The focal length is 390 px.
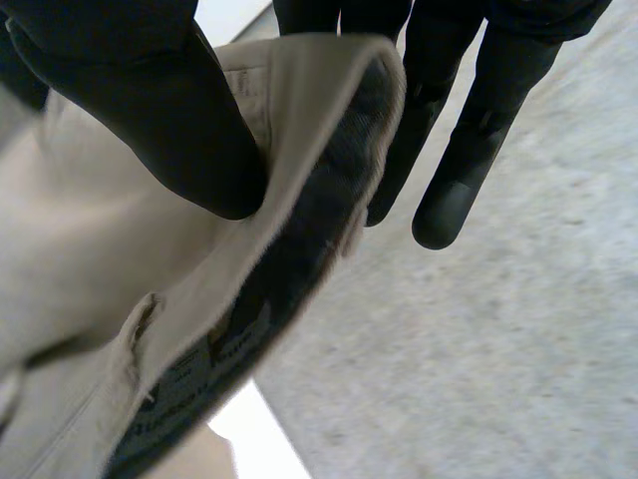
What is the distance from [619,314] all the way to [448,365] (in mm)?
244

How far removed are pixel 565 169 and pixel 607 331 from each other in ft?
0.806

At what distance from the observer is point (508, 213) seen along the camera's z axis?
0.618 m

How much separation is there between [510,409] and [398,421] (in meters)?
0.164

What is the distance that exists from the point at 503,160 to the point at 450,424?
0.423 metres

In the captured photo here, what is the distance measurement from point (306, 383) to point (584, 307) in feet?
1.450

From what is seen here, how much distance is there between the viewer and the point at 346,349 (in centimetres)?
66.0

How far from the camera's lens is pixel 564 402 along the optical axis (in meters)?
0.540

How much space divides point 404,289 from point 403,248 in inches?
2.70

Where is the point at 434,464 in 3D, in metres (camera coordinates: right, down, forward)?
(0.176, 0.339, 0.579)

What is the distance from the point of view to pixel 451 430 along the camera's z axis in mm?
580

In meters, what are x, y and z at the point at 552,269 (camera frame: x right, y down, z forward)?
(0.353, 0.050, 0.580)

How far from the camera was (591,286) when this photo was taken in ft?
1.834

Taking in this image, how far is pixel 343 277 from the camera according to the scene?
689 mm

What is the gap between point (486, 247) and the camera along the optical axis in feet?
2.030

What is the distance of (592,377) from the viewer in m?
0.536

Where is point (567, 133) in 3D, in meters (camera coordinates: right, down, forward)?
(0.397, -0.162, 0.613)

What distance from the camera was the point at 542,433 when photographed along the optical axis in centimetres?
54.1
